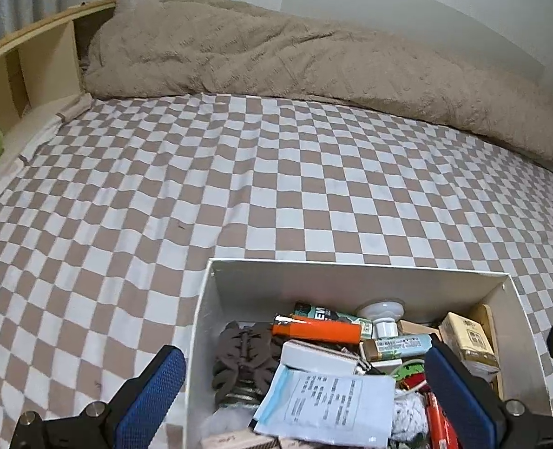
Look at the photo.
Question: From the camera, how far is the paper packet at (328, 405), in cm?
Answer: Approx. 17.0cm

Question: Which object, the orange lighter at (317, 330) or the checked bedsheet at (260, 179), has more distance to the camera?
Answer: The checked bedsheet

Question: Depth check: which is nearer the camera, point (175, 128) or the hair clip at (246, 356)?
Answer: The hair clip at (246, 356)

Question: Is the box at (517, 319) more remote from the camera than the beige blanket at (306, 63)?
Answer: No

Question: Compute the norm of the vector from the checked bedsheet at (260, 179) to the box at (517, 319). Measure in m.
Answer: Approx. 0.412m

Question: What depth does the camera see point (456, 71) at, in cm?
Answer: Approx. 65.3cm

